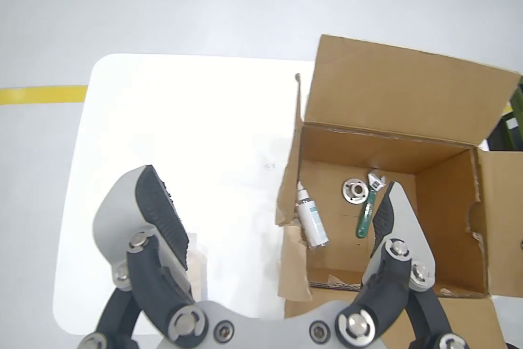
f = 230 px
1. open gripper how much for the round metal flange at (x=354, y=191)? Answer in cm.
5.1 cm
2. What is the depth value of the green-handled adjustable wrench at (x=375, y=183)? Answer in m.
0.433 m
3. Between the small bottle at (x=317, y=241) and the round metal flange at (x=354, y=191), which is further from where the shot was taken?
the round metal flange
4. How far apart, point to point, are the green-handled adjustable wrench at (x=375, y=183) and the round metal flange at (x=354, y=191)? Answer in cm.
4.5 cm
